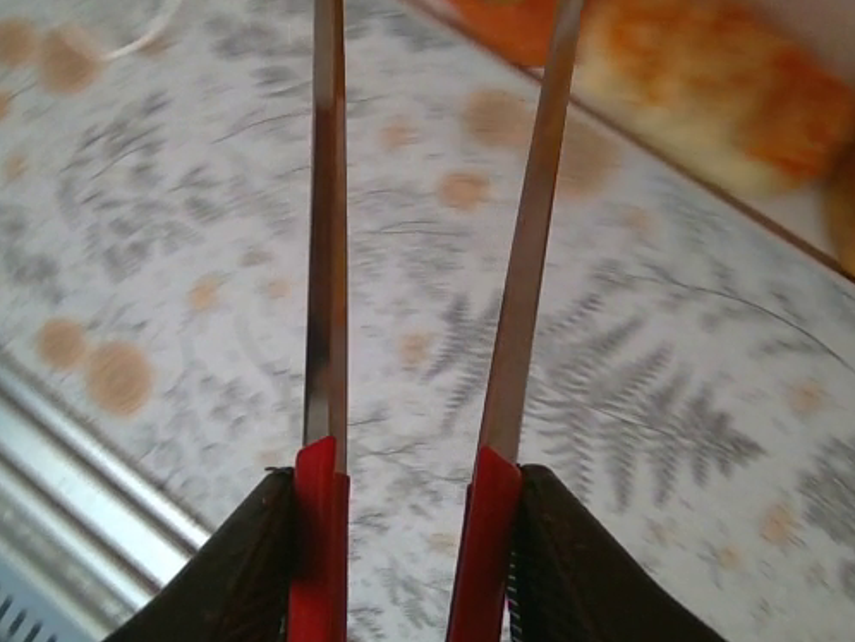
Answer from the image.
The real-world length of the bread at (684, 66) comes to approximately 11 cm.
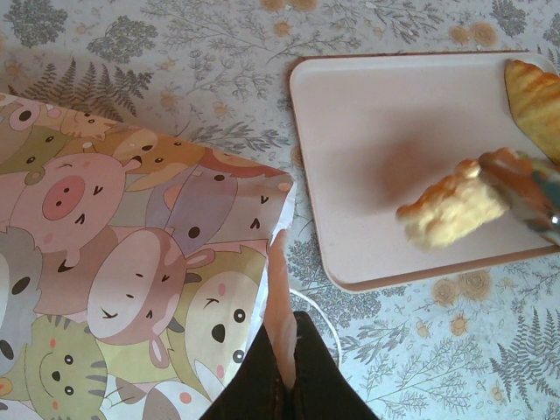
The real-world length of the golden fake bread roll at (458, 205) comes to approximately 9 cm.
